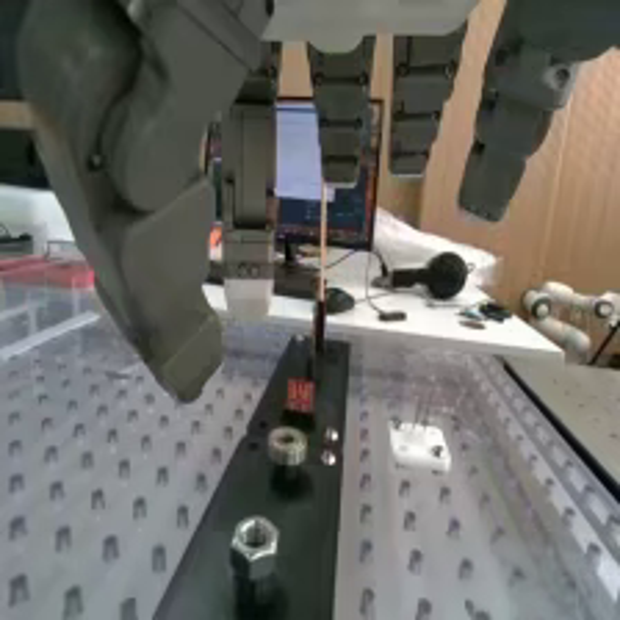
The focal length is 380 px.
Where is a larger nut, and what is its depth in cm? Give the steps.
Location: (256, 538)
Endpoints: (231, 549), (275, 549)
Size in the image = 275 - 231 = 44 px
Real size: about 1.8 cm
Depth = focal length * real size / size in the image = 380 * 1.8 / 44 = 15.5 cm
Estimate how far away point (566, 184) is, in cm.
249.1
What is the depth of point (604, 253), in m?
2.56
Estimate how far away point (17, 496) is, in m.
0.20
